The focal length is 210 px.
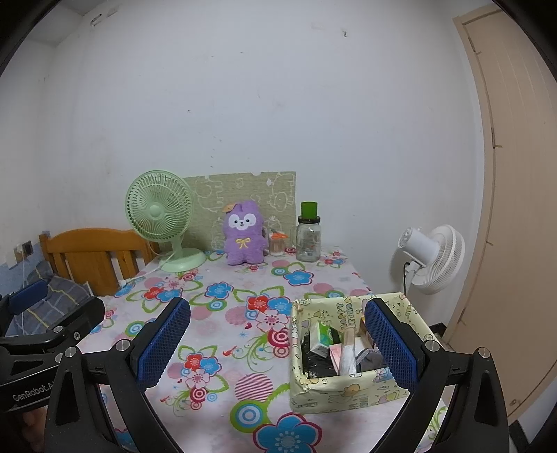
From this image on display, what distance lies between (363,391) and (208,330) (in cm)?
31.8

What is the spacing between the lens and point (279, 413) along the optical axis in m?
0.225

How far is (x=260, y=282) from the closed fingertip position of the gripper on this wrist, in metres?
0.463

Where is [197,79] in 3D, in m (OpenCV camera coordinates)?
(-0.299, -0.600, 0.606)

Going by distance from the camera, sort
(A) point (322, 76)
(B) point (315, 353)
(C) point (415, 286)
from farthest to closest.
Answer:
(C) point (415, 286), (A) point (322, 76), (B) point (315, 353)

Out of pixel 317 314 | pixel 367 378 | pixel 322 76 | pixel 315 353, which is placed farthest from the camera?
pixel 322 76

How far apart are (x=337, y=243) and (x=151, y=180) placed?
27.83 inches

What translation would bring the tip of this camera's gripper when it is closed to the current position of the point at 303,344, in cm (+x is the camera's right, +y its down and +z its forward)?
(4.1, 13.0, 18.1)

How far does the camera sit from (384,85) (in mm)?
626

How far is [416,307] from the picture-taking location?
99.0cm

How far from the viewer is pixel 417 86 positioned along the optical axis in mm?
617

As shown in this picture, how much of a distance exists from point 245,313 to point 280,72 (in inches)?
31.42

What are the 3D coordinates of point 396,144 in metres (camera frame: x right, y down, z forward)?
(0.485, -0.382, 0.714)

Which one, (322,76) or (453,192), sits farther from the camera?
(453,192)

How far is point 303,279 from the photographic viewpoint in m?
0.589

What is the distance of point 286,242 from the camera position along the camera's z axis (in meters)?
0.808

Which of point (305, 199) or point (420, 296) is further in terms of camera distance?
point (420, 296)

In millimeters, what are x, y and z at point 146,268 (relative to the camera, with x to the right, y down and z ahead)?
(-464, 105, 660)

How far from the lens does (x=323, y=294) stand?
1.695 ft

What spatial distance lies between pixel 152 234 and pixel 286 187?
48.7cm

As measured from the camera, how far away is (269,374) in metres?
0.295

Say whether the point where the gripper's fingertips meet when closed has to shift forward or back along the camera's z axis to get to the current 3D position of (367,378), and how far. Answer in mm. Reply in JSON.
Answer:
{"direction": "forward", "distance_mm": 51}

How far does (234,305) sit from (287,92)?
0.719m

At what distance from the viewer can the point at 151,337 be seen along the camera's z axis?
70mm

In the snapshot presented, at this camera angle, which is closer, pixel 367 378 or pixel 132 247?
pixel 367 378

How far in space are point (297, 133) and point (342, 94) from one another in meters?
0.248

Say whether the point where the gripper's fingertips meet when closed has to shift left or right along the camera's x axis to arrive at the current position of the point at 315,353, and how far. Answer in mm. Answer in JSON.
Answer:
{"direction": "right", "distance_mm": 56}
